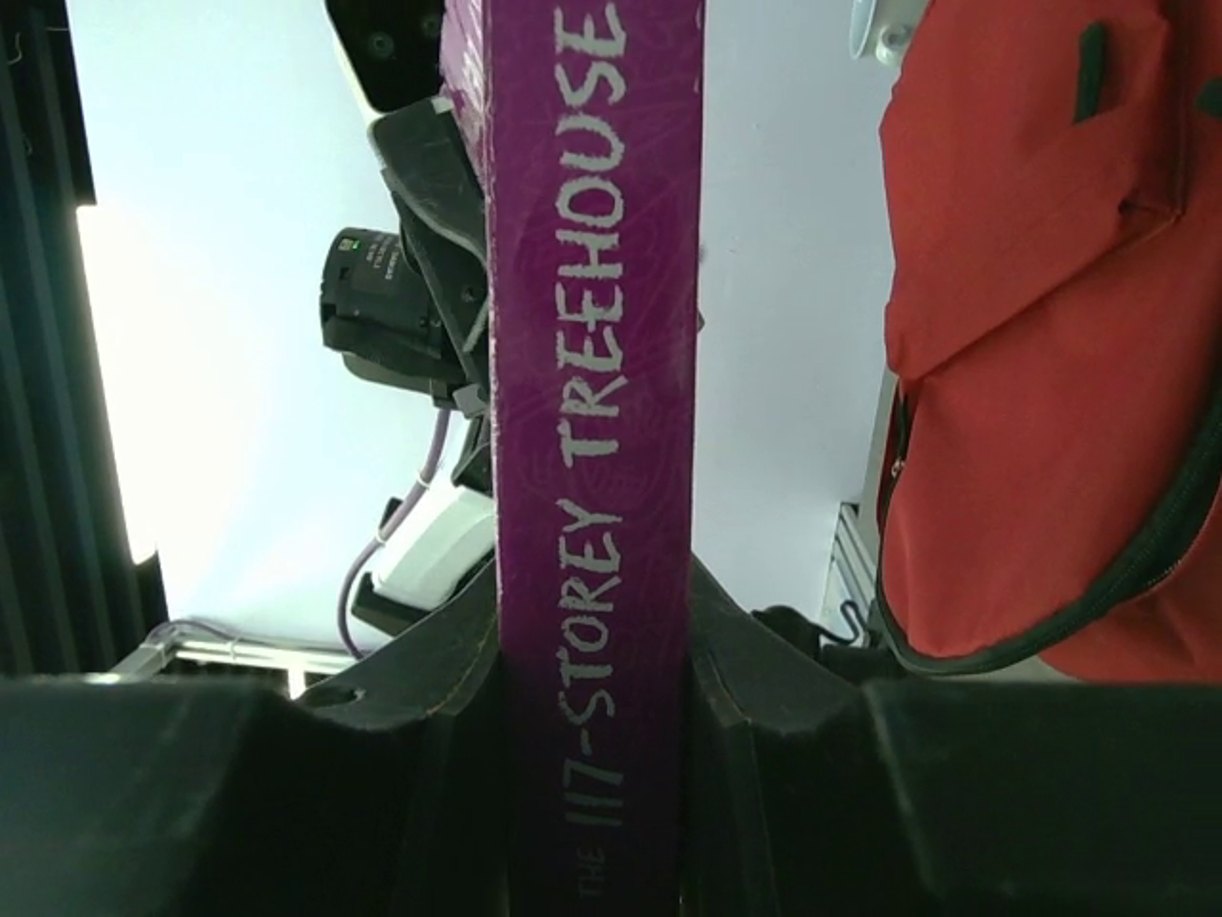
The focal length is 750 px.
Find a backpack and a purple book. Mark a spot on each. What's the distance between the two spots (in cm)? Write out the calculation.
Backpack: at (1051, 516), depth ≈ 28.2 cm
Purple book: at (587, 148), depth ≈ 7.7 cm
Difference across the image ≈ 17.8 cm
Depth difference = 28.2 - 7.7 = 20.5 cm
Total distance = sqrt(difference across the image^2 + depth difference^2) = sqrt(17.8^2 + 20.5^2) = 27.1 cm
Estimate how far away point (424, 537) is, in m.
0.475
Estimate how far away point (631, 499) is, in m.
0.085
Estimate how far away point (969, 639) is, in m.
0.300
